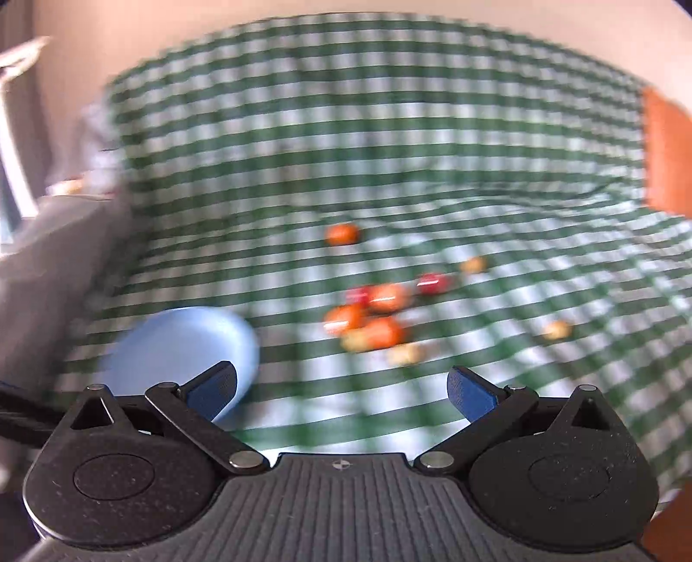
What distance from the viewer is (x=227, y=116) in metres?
0.557

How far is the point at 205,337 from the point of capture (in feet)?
1.224

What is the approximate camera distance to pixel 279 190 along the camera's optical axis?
0.629 m

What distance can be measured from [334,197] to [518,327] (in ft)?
1.423

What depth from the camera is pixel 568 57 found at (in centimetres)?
50.8

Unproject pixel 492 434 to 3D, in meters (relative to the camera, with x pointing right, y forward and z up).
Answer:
(0.035, 0.065, -0.034)

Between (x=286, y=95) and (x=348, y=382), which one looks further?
(x=286, y=95)

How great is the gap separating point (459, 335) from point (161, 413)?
37.7cm

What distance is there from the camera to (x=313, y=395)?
0.323 metres

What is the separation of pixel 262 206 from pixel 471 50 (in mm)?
577

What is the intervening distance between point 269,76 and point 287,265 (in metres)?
0.390

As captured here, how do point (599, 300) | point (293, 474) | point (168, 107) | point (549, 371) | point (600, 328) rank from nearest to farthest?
1. point (293, 474)
2. point (549, 371)
3. point (600, 328)
4. point (599, 300)
5. point (168, 107)

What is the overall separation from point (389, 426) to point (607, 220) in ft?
2.423

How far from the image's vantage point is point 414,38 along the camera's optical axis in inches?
20.05

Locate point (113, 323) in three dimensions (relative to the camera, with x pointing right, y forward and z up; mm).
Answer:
(-342, 392, -49)

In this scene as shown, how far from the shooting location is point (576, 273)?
475 millimetres

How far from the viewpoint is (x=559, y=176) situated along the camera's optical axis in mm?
640

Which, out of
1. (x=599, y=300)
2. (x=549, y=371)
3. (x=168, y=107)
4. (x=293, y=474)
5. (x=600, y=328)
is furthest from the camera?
(x=168, y=107)

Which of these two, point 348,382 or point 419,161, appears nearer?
point 348,382

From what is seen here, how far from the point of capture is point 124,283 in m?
0.472

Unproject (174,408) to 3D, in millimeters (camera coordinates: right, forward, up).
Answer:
(-44, 73, -31)

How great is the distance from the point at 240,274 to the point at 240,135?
29.4cm

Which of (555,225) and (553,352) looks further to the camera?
(555,225)
